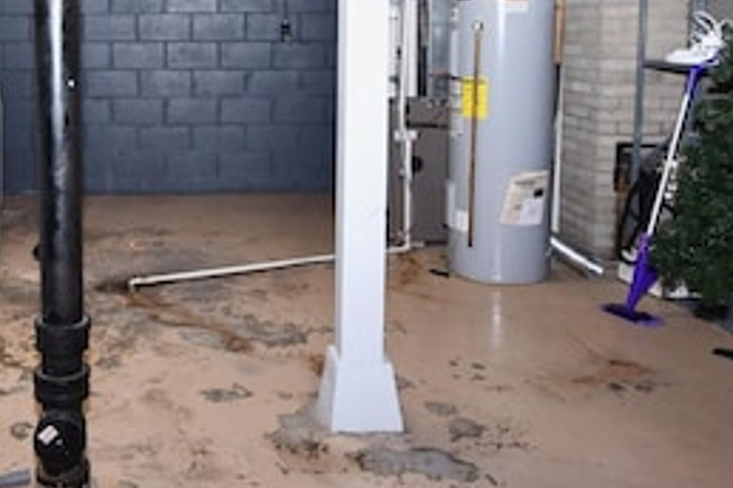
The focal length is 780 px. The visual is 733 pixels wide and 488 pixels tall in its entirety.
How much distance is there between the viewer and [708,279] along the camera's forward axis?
3.45 metres

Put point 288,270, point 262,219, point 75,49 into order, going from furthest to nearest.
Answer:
1. point 262,219
2. point 288,270
3. point 75,49

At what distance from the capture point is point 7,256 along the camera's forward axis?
4.44 metres

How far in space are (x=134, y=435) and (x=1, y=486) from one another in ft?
1.56

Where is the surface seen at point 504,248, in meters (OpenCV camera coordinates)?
(0.68, -0.01, 4.50)

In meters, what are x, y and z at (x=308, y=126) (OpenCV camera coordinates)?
(-0.51, -0.99, 6.48)

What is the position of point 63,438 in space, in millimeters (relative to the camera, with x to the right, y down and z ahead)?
(-850, 535, 2176)

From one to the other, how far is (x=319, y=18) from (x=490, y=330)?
132 inches

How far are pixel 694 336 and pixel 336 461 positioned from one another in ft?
6.76

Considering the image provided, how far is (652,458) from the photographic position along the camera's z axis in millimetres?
2891

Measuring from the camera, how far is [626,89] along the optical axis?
464 cm

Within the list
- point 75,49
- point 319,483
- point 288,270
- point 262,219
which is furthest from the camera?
point 262,219

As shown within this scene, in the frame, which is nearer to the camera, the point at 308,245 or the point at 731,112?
the point at 731,112

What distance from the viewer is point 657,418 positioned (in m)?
3.17

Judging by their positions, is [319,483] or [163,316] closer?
[319,483]

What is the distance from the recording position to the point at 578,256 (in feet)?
15.9

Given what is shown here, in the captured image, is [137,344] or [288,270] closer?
[137,344]

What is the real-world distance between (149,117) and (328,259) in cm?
232

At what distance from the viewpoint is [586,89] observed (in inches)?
188

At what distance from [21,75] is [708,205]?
15.7 ft

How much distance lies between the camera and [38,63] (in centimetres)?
198

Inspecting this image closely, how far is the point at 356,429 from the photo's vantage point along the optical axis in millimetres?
2841

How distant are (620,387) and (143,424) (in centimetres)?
182
